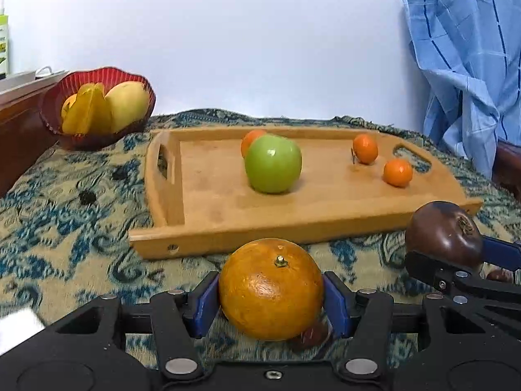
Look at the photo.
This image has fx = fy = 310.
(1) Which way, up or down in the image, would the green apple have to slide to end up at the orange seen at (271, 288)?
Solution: down
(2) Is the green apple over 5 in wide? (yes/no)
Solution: No
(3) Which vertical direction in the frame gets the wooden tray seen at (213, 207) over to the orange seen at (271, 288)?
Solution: down
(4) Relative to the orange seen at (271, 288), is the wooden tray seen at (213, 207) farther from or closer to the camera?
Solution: farther
